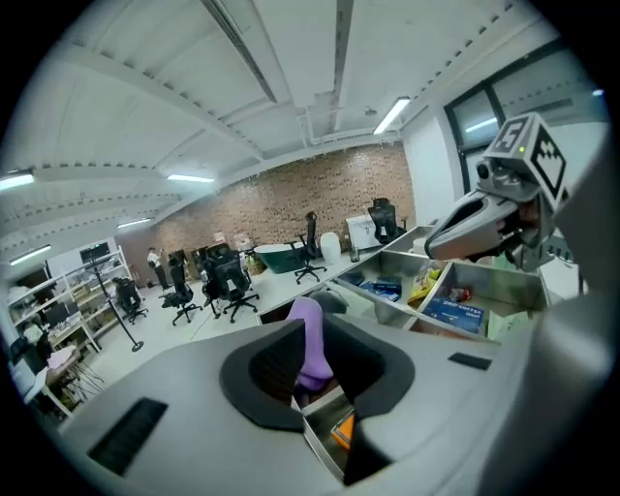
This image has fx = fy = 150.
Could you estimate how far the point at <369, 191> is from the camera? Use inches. 127.6 inches
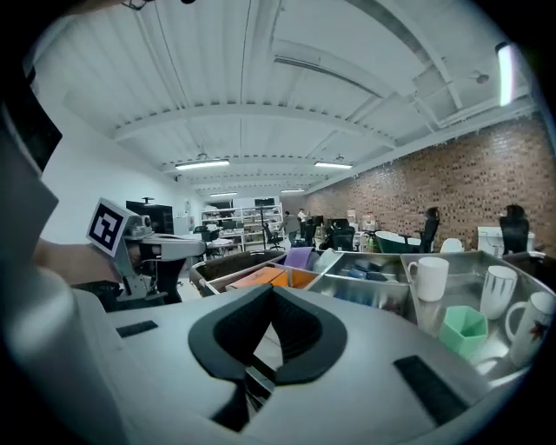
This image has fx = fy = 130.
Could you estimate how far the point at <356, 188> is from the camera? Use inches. 146.4 inches
